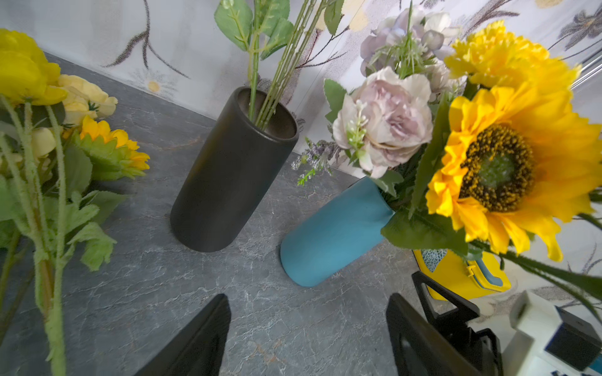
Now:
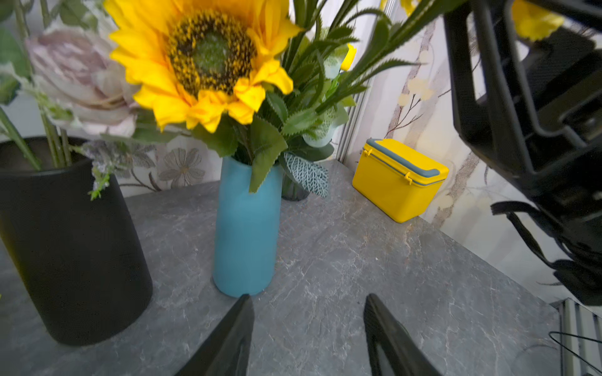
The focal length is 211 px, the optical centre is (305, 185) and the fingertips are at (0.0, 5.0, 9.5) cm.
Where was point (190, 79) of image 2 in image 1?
[467, 181]
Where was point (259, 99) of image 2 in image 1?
[523, 247]
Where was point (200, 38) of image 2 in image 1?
[498, 155]
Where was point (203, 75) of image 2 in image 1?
[480, 186]
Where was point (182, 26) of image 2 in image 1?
[492, 139]
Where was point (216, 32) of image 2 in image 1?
[514, 158]
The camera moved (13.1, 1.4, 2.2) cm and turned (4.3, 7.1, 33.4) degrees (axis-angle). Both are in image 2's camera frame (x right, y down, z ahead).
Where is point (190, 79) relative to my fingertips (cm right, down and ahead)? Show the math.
In image 1: (467, 181)
Lens distortion: small
Corrected for the turn = (467, 181) rotated by (-4.3, -7.1, -33.4) degrees = (407, 122)
Shift in x = 407 - 190 = 217 px
Pixels from centre = 407 - 305 = 102 px
Depth = (focal length × move right - pixels from centre × move ahead) / shift = (211 × 13.1 - 102 × 2.2) / 217 = (2764.1 - 224.4) / 217 = 2539.7 / 217 = 11.7 cm
Right of the camera ≈ -6.5 cm
Down from the camera ≈ -5.5 cm
Offset = (right, down, depth) - fingertips = (-6.5, -5.5, 11.7) - (0.0, 5.0, 9.5) = (-6.5, -10.5, 2.2) cm
Between the fingers? no
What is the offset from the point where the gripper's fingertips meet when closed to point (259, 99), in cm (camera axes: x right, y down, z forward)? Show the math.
In image 1: (523, 247)
Lens distortion: small
Corrected for the turn = (523, 247) rotated by (-4.3, -7.1, -33.4) degrees = (478, 145)
Shift in x = 478 - 259 = 219 px
Pixels from centre = 478 - 305 = 173 px
Depth = (focal length × move right - pixels from centre × move ahead) / shift = (211 × 13.1 - 173 × 2.2) / 219 = (2764.1 - 380.6) / 219 = 2383.5 / 219 = 10.9 cm
Right of the camera ≈ -2.4 cm
Down from the camera ≈ -4.2 cm
Offset = (right, down, depth) - fingertips = (-2.4, -4.2, 10.9) - (0.0, 5.0, 9.5) = (-2.4, -9.2, 1.4) cm
Between the fingers? no
